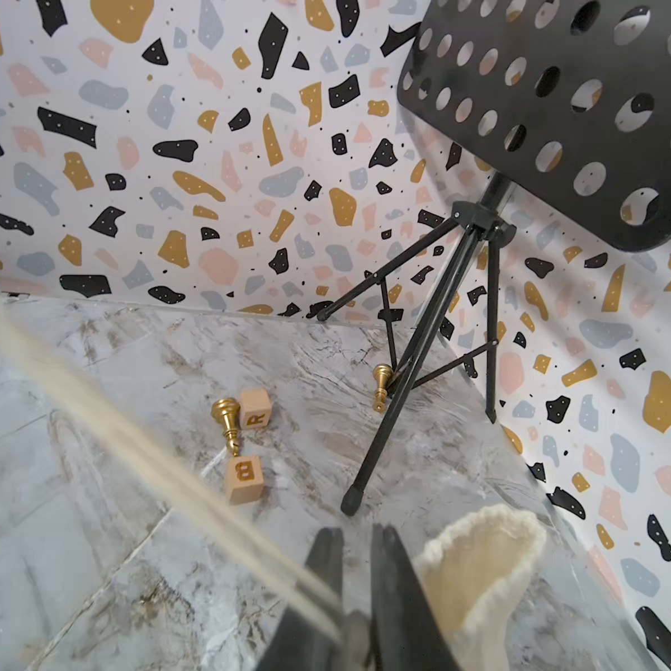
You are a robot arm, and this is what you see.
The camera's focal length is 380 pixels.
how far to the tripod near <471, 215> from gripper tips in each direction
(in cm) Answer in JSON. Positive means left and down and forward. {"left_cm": -11.5, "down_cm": -1.4, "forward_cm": 35.1}
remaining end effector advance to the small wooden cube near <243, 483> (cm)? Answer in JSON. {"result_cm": 18.6}
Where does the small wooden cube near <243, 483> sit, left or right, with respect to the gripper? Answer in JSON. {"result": "left"}
